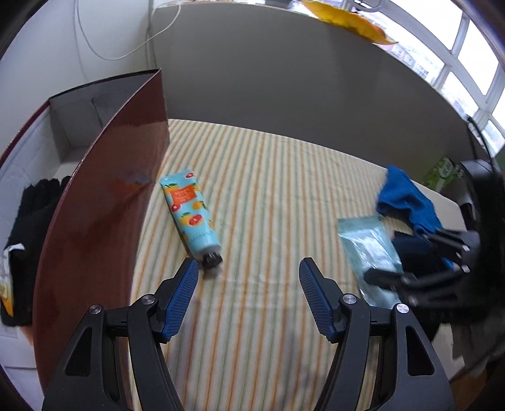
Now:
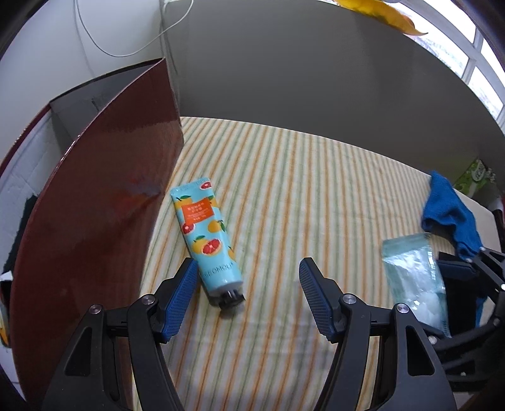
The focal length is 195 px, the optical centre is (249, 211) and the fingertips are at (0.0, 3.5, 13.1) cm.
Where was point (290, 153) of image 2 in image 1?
[259, 150]
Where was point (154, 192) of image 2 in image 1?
[146, 181]
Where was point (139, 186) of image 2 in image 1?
[133, 176]
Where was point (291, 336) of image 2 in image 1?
[264, 293]
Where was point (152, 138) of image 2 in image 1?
[145, 137]
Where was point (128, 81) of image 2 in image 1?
[132, 90]
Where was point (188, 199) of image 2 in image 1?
[175, 186]
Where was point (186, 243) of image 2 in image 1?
[174, 220]
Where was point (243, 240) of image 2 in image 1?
[220, 216]
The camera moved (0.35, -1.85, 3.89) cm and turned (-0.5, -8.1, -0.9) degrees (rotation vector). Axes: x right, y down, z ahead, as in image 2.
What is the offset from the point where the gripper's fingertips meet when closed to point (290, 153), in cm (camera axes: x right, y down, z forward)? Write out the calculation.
Match in image 1: (259, 150)
Lens distortion: small
Corrected for the turn = (259, 150) rotated by (0.5, 8.1, 0.9) degrees = (288, 147)
Parallax in y = 147 - 153 = -6 px, too small to triangulate
Estimated depth ≈ 19.6 cm
Right of the camera ≈ 4.4 cm
Down from the camera ≈ -6.1 cm
Offset = (right, down, depth) - fingertips = (4.4, -6.1, 19.6) - (0.0, 3.5, 13.1) = (4.4, -9.6, 6.5) cm
Between the fingers? no
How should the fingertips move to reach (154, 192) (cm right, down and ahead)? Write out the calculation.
Match in image 1: (146, 181)
Lens distortion: too large to triangulate
Estimated depth ≈ 14.7 cm
Right of the camera ≈ -7.8 cm
Down from the camera ≈ -1.5 cm
Offset = (right, down, depth) - fingertips = (-7.8, -1.5, 14.7) - (0.0, 3.5, 13.1) = (-7.8, -5.0, 1.6) cm
Between the fingers? no
